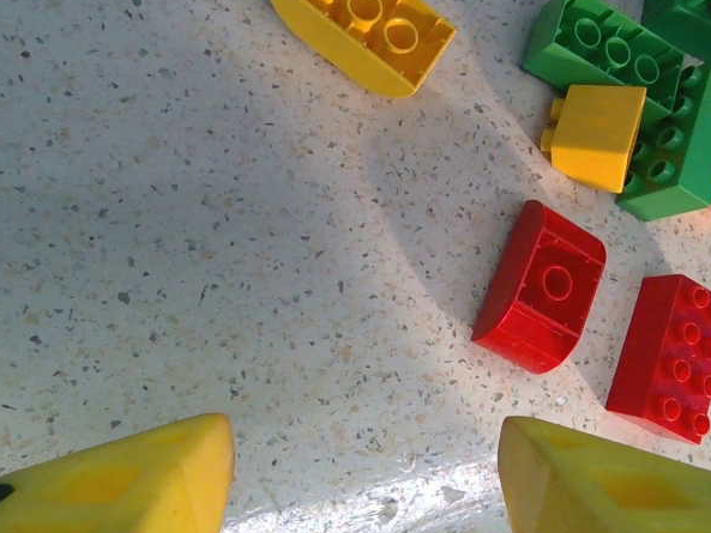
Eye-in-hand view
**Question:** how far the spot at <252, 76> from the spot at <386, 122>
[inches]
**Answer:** Roughly 2.1 in.

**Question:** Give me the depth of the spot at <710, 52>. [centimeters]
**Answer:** About 22.8 cm from the camera.

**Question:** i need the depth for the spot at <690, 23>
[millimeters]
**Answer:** The depth is 214 mm.

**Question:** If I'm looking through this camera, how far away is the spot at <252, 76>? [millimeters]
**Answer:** 172 mm, roughly.

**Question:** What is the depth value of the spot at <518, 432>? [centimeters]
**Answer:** 8.1 cm or so.

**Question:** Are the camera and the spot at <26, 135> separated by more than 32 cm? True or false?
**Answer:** false

